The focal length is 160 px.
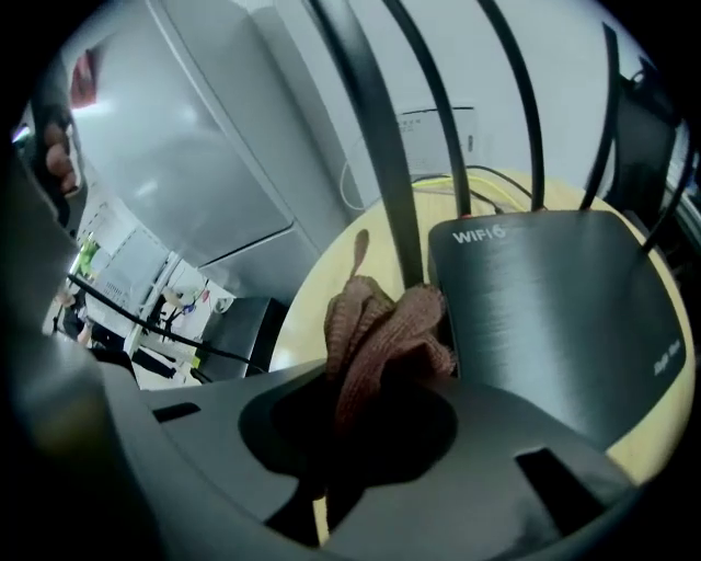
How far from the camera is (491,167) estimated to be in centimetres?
34.1

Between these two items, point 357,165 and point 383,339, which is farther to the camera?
point 357,165

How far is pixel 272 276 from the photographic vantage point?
20.07 inches

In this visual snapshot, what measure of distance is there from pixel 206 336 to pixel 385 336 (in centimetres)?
85.1

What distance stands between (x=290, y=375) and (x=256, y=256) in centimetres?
45.8

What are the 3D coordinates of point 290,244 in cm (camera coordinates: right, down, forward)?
(-15.9, -8.5, 40.9)

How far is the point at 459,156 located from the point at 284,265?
1.556ft

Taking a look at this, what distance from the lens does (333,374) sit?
0.079 meters

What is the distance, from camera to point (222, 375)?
1.421 ft

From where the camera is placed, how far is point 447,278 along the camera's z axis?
0.098 m

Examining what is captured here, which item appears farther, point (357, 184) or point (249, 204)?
point (357, 184)

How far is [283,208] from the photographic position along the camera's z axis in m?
0.340

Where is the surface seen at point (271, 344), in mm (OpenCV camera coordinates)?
(-287, 237, 526)

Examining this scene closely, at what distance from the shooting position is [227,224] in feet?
1.133

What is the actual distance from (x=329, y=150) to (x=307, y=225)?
439 millimetres

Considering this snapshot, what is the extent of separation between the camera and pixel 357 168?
1.613ft

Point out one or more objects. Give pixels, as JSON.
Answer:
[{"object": "cloth", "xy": [386, 327]}]

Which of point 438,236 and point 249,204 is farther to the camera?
point 249,204
